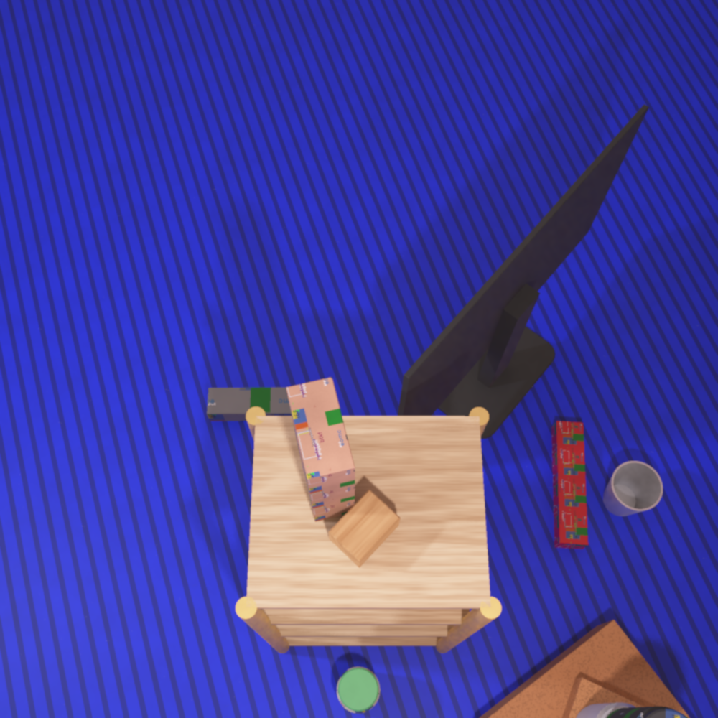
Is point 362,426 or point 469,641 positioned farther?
point 469,641

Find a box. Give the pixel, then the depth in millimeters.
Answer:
(323,447), 728 millimeters

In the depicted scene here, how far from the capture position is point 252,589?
84.7 centimetres

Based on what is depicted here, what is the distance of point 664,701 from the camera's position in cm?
117.2

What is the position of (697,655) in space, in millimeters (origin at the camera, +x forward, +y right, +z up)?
(1284, 515, -450)

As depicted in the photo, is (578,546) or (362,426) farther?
(578,546)

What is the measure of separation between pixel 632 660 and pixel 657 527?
0.809 ft

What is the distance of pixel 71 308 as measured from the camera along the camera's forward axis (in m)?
1.505

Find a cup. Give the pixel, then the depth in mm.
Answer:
(632, 489), 1375 mm

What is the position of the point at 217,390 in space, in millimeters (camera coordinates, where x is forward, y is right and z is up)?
(1406, -235, -53)

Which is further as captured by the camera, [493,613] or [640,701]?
[640,701]

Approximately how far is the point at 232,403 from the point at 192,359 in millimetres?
130

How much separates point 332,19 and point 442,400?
0.937 metres

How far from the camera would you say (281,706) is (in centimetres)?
125.1

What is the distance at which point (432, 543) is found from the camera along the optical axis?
2.844ft

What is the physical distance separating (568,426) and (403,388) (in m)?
0.479

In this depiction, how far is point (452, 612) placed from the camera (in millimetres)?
992

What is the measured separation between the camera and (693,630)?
1298 millimetres

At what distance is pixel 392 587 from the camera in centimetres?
84.9
